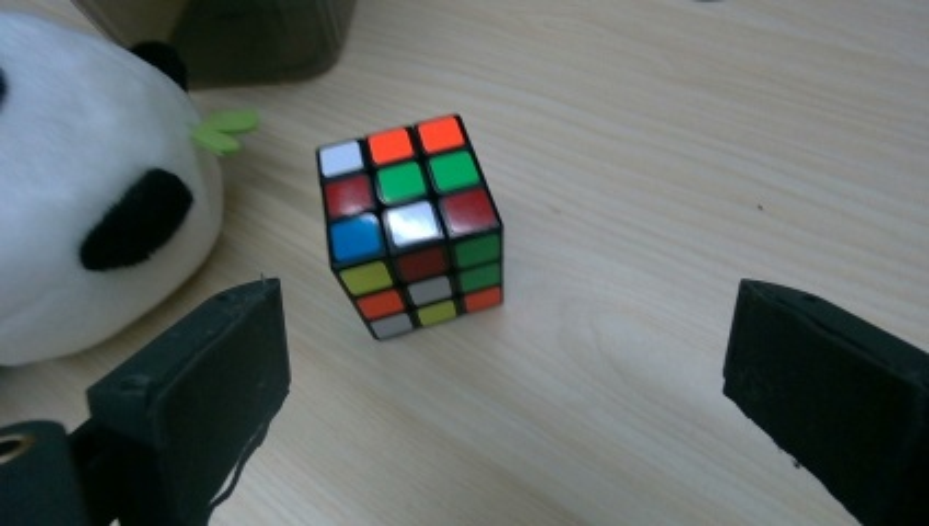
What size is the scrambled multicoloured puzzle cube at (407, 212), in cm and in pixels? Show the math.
True size ~ 7.7 cm
Edge pixels: (386, 129), (437, 322)
Size in the image = sqrt((437 - 386)**2 + (322 - 129)**2) = 200 px
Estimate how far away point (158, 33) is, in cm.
25.5
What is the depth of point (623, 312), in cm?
19.5
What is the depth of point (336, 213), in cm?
15.7
